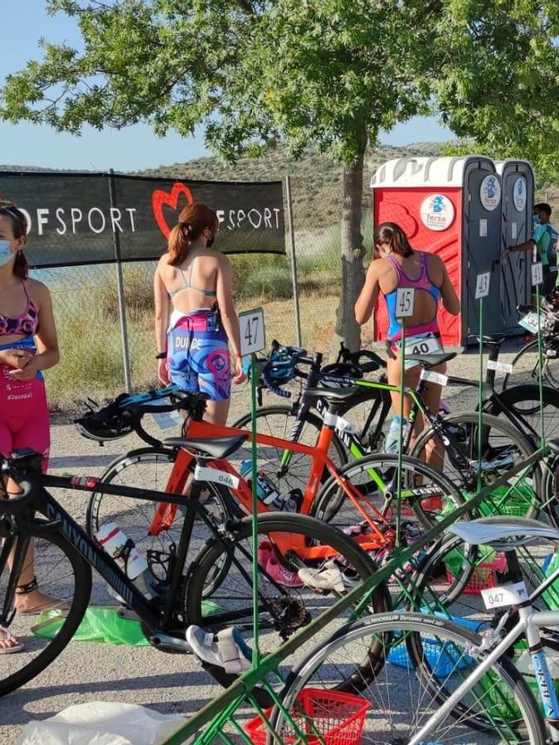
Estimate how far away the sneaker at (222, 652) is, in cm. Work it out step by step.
Opposite edges: (191, 650), (250, 650)
Physical size across the line of sight ~ 17.2 cm
Apparent size = 250 - 191 = 59 px
Focal length ~ 1050 px
Depth = focal length * physical size / apparent size = 1050 * 17.2 / 59 = 306.1 cm
